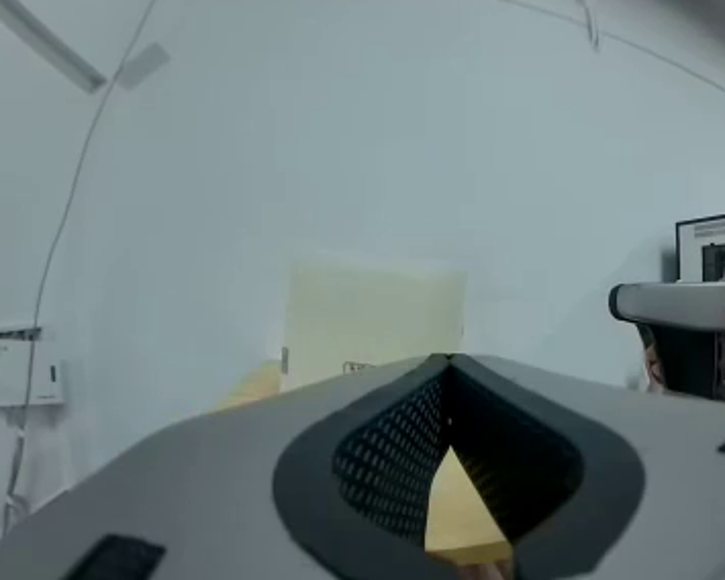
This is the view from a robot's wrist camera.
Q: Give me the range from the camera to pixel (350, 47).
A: 81.9 cm
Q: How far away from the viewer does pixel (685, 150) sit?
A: 76.4 cm
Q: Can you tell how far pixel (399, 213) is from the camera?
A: 85.9 cm
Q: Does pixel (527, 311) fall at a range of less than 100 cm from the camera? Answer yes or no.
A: yes
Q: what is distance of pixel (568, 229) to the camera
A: 83.1 cm
